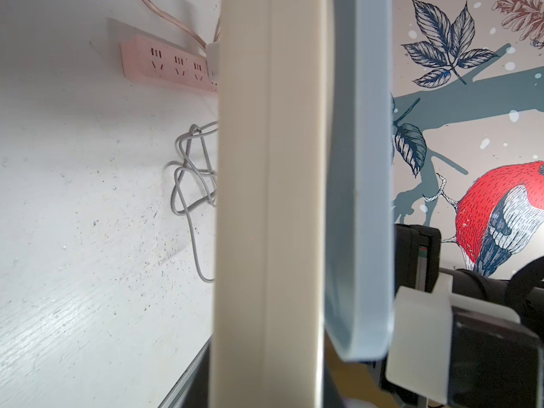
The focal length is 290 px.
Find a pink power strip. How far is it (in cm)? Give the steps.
Position in the image: (157, 64)
Edge pixels: (165, 86), (172, 46)
Span in the image = sqrt((172 - 165)**2 + (86 - 46)**2) = 41 px
Actual span ~ 5.0 cm
Distance from the camera = focal length * actual span / span in the image = 290 * 5.0 / 41 = 35.4 cm
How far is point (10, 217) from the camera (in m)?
0.227
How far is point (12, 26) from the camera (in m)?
0.238
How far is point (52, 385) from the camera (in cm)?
24.5
